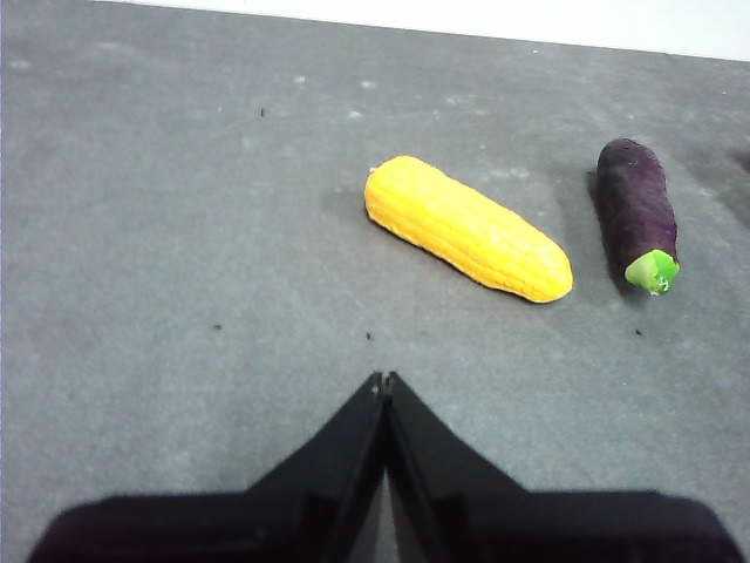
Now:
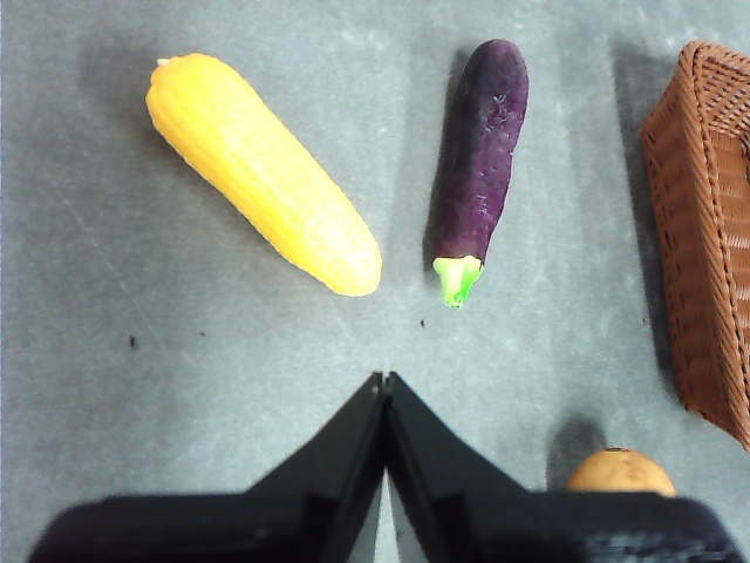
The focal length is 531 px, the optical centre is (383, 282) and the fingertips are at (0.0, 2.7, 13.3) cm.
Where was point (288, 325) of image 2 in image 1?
[498, 329]
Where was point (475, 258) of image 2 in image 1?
[663, 252]
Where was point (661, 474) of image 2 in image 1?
out of view
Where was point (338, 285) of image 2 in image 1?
[535, 280]
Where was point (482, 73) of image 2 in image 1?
[610, 156]
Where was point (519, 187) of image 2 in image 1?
[693, 239]
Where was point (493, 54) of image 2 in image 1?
[614, 144]
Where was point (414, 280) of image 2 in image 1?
[613, 301]
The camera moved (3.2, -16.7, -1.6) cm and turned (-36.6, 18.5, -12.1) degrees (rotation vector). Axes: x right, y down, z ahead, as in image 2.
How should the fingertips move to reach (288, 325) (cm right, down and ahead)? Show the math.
Match in image 1: (498, 329)
Lens distortion: small
Corrected for the turn = (498, 329) rotated by (36.6, -18.5, 12.1) degrees = (351, -34)
Parallax in y = -34 - 325 = -359 px
Pixels from centre = -34 - 282 = -316 px
Depth = (focal length * move down - pixels from centre * move ahead) / parallax = (531 * (-16.7) - (-316) * (-1.6)) / (-359) = (-8867.7 - 505.6) / (-359) = -9373.3 / (-359) = 26.1 cm
Right of the camera = (x - centre x) * depth / focal length = (288 - 383) * 26.1 / 531 = -4.7 cm
Down from the camera = (y - centre y) * depth / focal length = (325 - 282) * 26.1 / 531 = 2.1 cm
Offset = (right, down, depth) - fingertips = (-4.7, 2.1, 26.1) - (0.0, 2.7, 13.3) = (-4.7, -0.6, 12.8) cm
Would closing now pinch that exact spot? no
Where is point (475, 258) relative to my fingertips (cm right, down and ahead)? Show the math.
Match in image 1: (663, 252)
Lens distortion: small
Corrected for the turn = (663, 252) rotated by (36.6, -18.5, 12.1) degrees = (544, -72)
Parallax in y = -72 - 258 = -330 px
Pixels from centre = -72 - 282 = -354 px
Depth = (focal length * move down - pixels from centre * move ahead) / parallax = (531 * (-16.7) - (-354) * (-1.6)) / (-330) = (-8867.7 - 566.4) / (-330) = -9434.1 / (-330) = 28.6 cm
Right of the camera = (x - centre x) * depth / focal length = (475 - 383) * 28.6 / 531 = 5.0 cm
Down from the camera = (y - centre y) * depth / focal length = (258 - 282) * 28.6 / 531 = -1.3 cm
Offset = (right, down, depth) - fingertips = (5.0, -1.3, 28.6) - (0.0, 2.7, 13.3) = (5.0, -4.0, 15.3) cm
Would closing now pinch that exact spot? no
